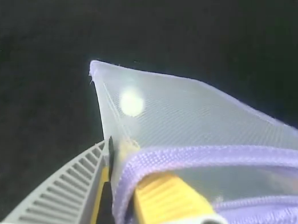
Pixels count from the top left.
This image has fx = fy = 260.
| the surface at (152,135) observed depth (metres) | 0.176 |
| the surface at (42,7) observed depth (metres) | 0.311 |
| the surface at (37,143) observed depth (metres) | 0.298 |
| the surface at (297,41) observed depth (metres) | 0.348 |
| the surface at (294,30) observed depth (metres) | 0.348 |
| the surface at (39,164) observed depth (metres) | 0.296 |
